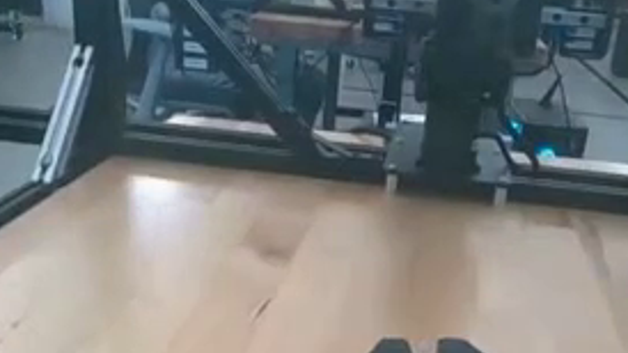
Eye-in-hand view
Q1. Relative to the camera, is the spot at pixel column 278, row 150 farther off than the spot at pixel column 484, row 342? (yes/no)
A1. yes

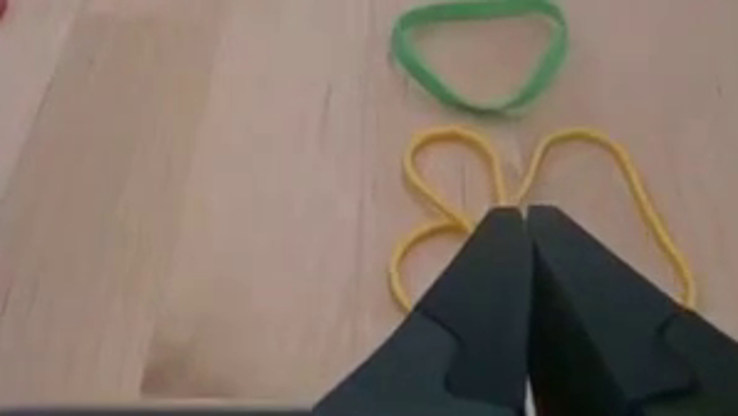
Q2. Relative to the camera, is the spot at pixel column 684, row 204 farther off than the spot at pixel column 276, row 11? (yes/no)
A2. no

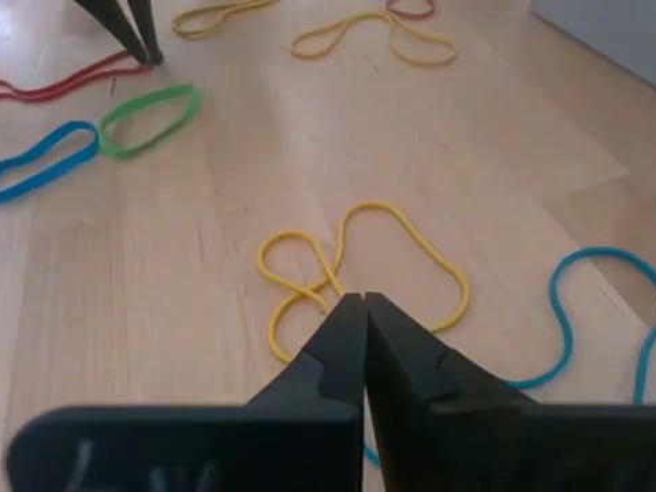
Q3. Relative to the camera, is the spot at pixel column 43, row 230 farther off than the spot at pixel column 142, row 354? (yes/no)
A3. yes

